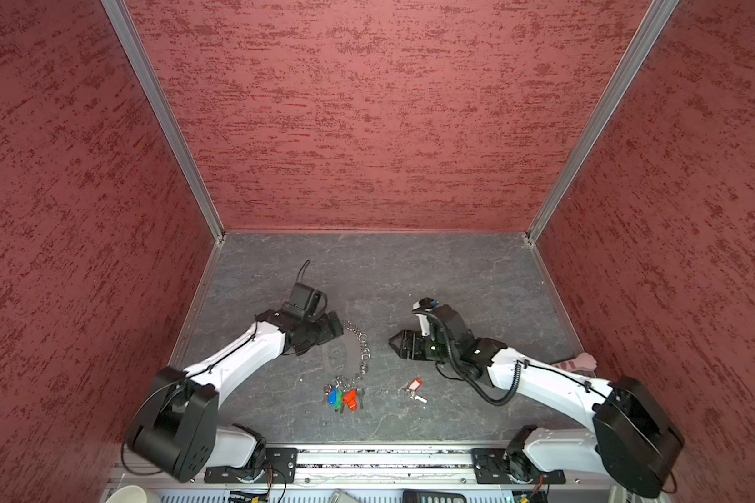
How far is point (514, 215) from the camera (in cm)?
121.4
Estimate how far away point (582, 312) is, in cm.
101.1
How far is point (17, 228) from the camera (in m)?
0.53
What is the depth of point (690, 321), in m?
0.67
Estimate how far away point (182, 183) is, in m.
1.05
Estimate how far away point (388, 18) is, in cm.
74.6
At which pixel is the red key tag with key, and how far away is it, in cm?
(416, 385), 87.3 cm
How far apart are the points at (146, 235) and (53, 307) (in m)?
0.30
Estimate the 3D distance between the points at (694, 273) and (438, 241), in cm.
68.0
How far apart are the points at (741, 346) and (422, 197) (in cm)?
82.5
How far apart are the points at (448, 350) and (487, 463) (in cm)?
32.3
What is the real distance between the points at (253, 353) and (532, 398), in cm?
46.7
